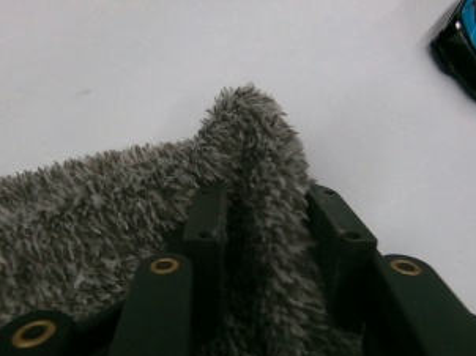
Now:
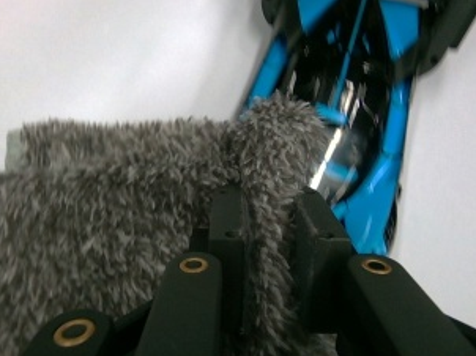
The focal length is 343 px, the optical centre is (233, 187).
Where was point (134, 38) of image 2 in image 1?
out of view
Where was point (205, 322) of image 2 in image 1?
on the gripper
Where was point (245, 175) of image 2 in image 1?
moved
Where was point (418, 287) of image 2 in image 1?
on the gripper
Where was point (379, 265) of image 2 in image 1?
on the gripper
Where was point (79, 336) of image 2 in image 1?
on the gripper
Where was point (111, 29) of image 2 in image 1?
out of view
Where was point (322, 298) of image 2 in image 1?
on the gripper
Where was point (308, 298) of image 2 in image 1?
on the gripper
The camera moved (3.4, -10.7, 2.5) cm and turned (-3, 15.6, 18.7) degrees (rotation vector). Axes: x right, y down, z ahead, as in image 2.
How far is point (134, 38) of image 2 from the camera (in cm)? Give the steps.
Same point in image 1: out of view, so can't triangulate
Depth by eye ≈ 17.3 cm
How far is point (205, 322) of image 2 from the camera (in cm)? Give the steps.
Same point in image 1: it moves with the camera, so can't triangulate
Depth by eye ≈ 5.5 cm
